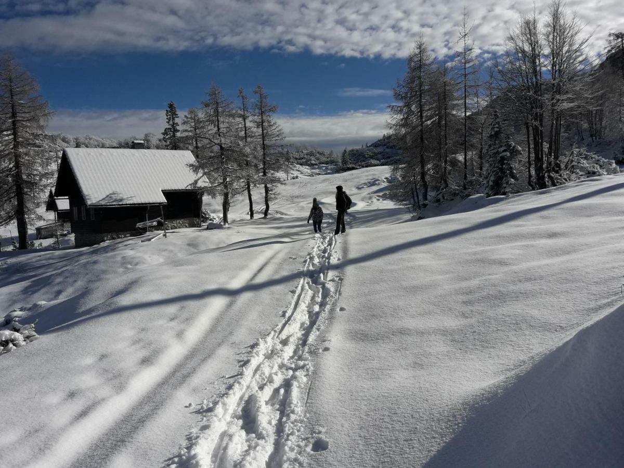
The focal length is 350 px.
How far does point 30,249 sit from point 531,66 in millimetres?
33659

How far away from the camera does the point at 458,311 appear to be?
5.20 meters

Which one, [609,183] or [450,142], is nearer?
[609,183]

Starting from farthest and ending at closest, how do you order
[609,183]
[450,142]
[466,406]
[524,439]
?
[450,142]
[609,183]
[466,406]
[524,439]

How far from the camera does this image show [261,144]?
31641 millimetres

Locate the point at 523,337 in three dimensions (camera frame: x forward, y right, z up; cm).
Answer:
(400, 241, -118)

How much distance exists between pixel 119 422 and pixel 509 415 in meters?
4.00

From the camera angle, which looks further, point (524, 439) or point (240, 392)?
point (240, 392)

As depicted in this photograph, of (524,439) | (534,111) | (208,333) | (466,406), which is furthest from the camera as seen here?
(534,111)

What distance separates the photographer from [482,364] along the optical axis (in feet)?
12.5

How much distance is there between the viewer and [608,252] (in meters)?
5.44

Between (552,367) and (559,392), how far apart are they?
0.34 meters

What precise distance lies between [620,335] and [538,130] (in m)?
21.5

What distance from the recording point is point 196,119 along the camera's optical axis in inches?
1177

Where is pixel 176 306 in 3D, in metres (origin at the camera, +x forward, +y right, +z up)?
(6.96, -2.68, -1.43)

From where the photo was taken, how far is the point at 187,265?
380 inches

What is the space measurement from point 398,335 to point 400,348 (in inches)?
14.4

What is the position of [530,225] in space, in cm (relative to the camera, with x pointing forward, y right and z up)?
(872, 543, 20)

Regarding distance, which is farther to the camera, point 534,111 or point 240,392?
point 534,111

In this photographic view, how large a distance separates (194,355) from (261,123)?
93.9 ft

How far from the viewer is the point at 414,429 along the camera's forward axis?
3160 millimetres

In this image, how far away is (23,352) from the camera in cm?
573

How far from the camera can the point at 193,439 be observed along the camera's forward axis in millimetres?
3588
